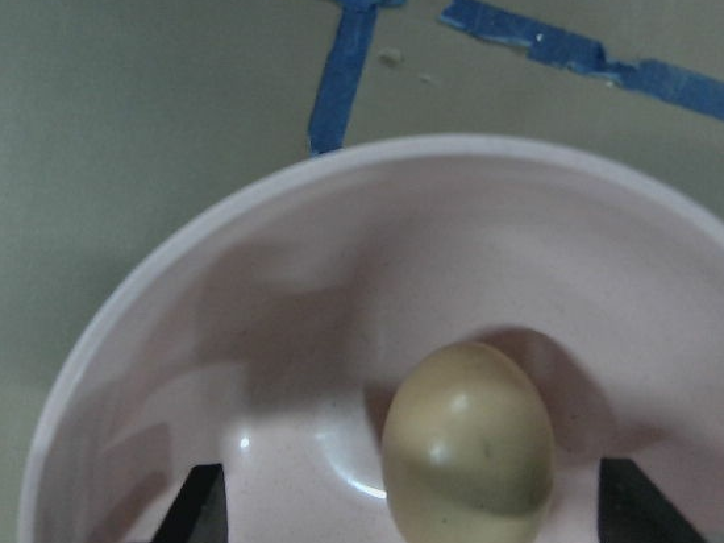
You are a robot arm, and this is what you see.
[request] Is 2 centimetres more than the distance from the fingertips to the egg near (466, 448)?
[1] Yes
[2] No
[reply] 2
